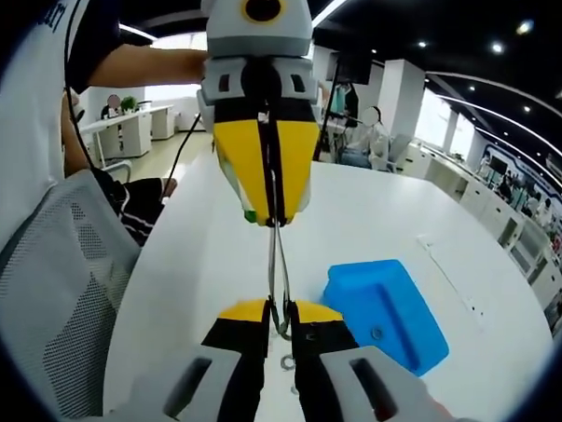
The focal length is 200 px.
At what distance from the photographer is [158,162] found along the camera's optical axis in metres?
2.355

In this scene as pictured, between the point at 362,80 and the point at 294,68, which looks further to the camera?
the point at 362,80

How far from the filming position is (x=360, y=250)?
0.340 meters

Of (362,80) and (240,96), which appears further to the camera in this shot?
(362,80)

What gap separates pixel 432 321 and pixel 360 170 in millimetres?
681

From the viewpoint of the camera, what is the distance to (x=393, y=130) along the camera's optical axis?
3340mm

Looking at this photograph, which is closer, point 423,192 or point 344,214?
point 344,214

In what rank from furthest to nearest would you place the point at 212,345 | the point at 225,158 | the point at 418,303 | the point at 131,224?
1. the point at 131,224
2. the point at 418,303
3. the point at 225,158
4. the point at 212,345

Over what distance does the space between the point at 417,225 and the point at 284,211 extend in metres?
0.523

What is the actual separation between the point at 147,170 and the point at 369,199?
8.580 feet

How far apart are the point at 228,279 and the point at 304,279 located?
0.107 metres

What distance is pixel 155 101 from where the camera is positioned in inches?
128.86

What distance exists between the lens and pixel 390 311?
0.225m

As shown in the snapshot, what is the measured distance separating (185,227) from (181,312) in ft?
0.548

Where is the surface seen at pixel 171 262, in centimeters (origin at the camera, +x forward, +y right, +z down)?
(25.4, -16.2, 7.6)

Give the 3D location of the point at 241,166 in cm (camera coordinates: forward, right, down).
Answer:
(8.2, -1.7, -1.9)

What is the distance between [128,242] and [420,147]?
3693mm

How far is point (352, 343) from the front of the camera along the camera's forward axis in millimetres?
61

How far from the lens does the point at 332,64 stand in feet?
4.961

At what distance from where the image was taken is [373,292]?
255mm

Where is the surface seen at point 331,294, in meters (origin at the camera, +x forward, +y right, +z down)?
(0.220, 0.061, 0.103)

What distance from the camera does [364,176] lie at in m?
0.694

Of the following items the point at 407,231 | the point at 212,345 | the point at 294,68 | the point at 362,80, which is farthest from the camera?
the point at 362,80
